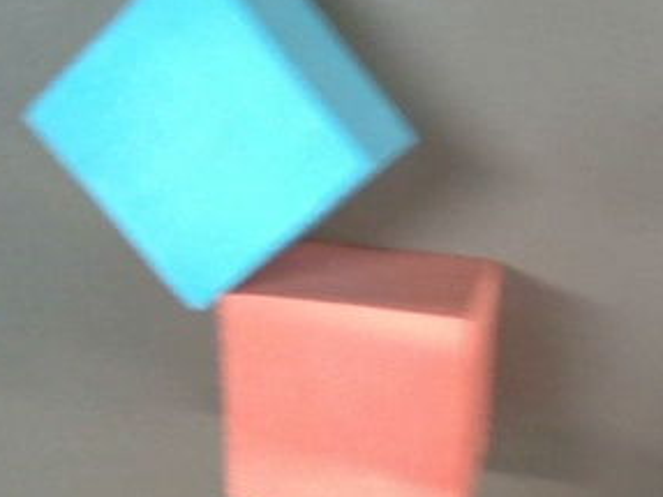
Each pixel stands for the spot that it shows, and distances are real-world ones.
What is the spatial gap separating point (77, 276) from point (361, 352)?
0.400 feet

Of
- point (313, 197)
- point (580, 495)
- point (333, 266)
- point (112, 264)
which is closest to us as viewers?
point (313, 197)

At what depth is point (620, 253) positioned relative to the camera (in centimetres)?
25.4

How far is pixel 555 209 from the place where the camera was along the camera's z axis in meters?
0.26

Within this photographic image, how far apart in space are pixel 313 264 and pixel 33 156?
10.0 centimetres

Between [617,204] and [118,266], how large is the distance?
0.16 metres

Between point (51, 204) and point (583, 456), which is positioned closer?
point (583, 456)

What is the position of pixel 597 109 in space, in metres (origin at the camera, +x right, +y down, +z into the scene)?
(0.074, -0.039, 0.247)

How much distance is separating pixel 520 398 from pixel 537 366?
0.040ft

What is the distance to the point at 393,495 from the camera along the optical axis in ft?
0.74

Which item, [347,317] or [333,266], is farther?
[333,266]

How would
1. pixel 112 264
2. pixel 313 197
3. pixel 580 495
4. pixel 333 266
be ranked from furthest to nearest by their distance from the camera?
pixel 112 264, pixel 580 495, pixel 333 266, pixel 313 197

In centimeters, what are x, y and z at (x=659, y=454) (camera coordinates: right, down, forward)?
(10.2, 6.4, 26.4)

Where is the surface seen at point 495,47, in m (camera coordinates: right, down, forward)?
(0.046, -0.055, 0.251)

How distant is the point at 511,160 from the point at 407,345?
2.83 inches

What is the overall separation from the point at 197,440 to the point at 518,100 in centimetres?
15.4

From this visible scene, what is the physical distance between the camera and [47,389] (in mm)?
318

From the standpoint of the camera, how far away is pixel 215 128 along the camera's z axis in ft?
0.71

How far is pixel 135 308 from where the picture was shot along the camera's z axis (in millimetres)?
301

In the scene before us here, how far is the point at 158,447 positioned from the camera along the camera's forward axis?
0.31 m

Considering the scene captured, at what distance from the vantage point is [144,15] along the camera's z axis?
0.703 ft

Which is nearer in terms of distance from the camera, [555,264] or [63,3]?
[555,264]

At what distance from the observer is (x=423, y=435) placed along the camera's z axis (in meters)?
0.22
